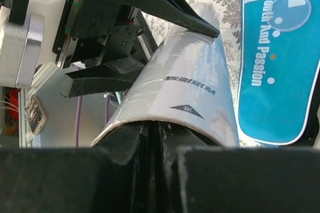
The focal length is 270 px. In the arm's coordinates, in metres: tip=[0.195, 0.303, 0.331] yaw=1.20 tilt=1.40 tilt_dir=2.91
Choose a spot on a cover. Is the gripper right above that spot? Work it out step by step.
Cover: at (294, 17)
Going straight down, the gripper lands at: (290, 159)
Gap right in the picture ~ 0.053 m
Gap up in the picture ~ 0.205 m
Picture right, in the arm's axes = (cos(yaw), sin(yaw)) = (cos(1.20), sin(1.20)) = (0.362, 0.932)
Picture up, in the arm's axes = (-sin(yaw), cos(yaw)) = (-0.932, 0.362)
Move = gap right * picture right + gap up * picture up = 0.053 * (0.362, 0.932) + 0.205 * (-0.932, 0.362) = (-0.172, 0.124) m
Goal = tip + move = (0.195, 0.303) + (-0.172, 0.124) = (0.023, 0.427) m
Distance to move = sqrt((-0.172)**2 + 0.124**2) = 0.212 m
Lined up (within 0.02 m)? 0.212 >= 0.02, so no
